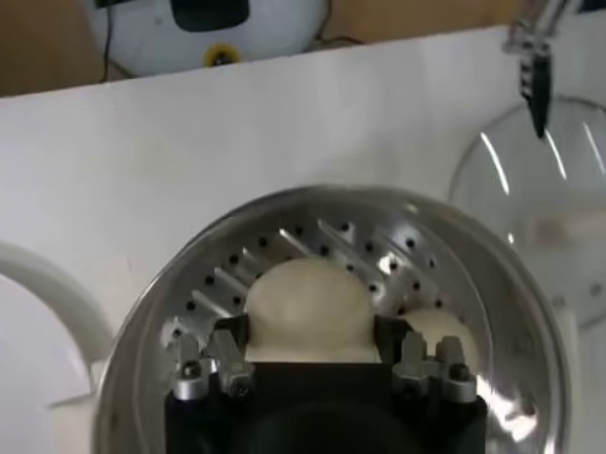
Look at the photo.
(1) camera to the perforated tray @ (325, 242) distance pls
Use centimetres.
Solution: 30.8 cm
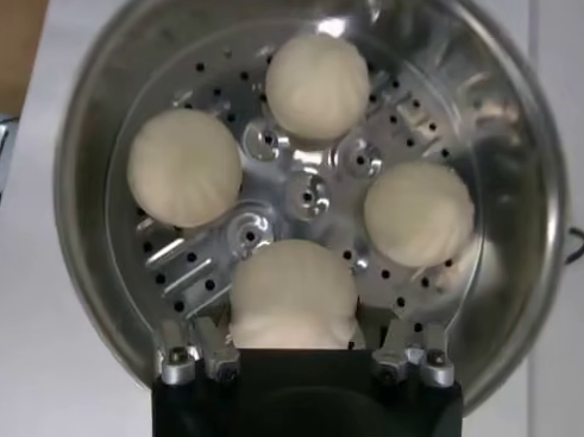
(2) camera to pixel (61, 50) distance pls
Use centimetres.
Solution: 42.7 cm
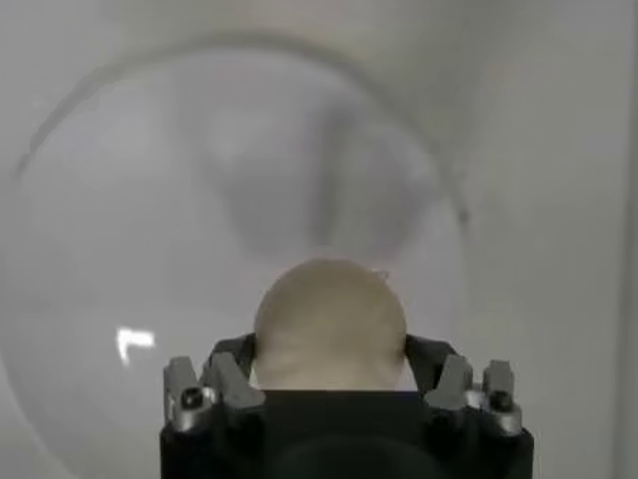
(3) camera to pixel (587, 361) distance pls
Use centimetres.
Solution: 37.0 cm
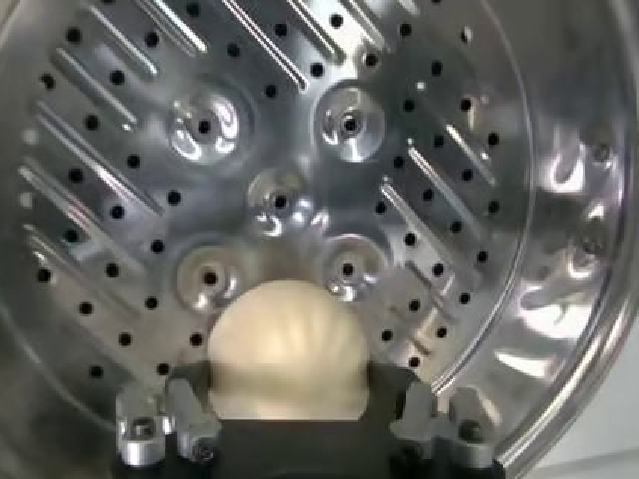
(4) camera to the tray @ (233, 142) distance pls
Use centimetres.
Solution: 22.9 cm
